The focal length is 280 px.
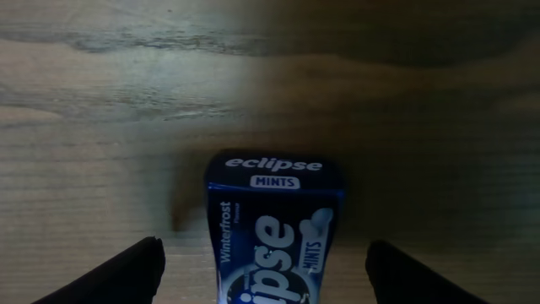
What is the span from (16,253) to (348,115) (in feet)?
0.49

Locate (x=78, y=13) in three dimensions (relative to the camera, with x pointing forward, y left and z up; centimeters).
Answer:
(8.1, 5.6, 4.2)

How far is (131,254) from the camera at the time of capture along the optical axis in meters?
0.08

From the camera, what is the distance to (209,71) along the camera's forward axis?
3.45 inches

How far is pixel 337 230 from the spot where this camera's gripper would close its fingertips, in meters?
0.03

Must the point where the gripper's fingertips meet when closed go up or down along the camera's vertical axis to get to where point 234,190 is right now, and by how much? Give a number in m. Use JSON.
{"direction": "up", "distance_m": 0.020}

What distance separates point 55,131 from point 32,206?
37 mm

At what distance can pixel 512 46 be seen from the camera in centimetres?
8.4

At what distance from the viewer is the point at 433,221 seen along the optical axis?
4.33 inches

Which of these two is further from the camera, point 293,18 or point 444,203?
point 444,203

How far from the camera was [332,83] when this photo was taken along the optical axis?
0.09 m

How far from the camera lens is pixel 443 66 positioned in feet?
0.28

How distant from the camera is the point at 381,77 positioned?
0.289 feet

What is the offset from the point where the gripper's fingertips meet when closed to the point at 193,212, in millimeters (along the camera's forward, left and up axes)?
(9, 30, 8)

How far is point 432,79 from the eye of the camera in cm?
8.8

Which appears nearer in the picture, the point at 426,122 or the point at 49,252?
the point at 426,122

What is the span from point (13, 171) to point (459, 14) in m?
0.16

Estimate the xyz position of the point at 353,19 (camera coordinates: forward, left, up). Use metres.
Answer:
(0.081, -0.025, 0.040)

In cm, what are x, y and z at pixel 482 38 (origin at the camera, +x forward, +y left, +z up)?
(8.3, -6.5, 3.5)

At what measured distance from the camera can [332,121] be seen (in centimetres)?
9.4

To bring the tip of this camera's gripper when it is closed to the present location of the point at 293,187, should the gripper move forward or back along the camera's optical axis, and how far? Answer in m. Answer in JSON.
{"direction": "back", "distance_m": 0.019}

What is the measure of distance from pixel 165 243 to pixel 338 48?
100 millimetres

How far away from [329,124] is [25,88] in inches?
3.98

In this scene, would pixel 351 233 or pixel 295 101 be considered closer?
pixel 295 101

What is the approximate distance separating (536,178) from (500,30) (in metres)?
0.06
